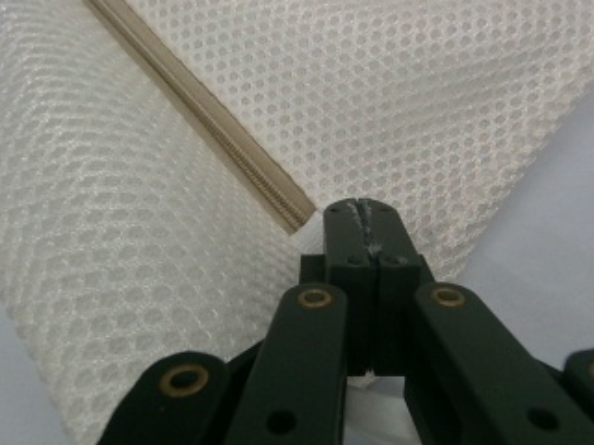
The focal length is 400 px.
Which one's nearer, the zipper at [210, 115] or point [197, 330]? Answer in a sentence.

Comparing the zipper at [210, 115] and point [197, 330], the smaller distance from the camera belongs to point [197, 330].

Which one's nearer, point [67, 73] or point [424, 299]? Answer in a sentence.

Comparing point [67, 73] and point [424, 299], the smaller distance from the camera belongs to point [424, 299].

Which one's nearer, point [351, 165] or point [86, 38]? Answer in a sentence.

Comparing point [351, 165] and point [86, 38], the smaller distance from the camera belongs to point [351, 165].

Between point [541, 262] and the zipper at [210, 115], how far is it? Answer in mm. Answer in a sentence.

The vector from the zipper at [210, 115] to point [541, 262] has a length of 103mm.

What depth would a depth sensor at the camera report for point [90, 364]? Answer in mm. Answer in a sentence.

From the viewpoint of this photo, point [90, 364] is 86mm away.

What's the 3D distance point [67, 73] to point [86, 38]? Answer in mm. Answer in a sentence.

Point [86, 38] lies at a distance from point [67, 73] of about 27mm.

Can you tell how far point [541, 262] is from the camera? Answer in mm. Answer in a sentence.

The camera's distance to point [541, 262] comes out to 104mm.

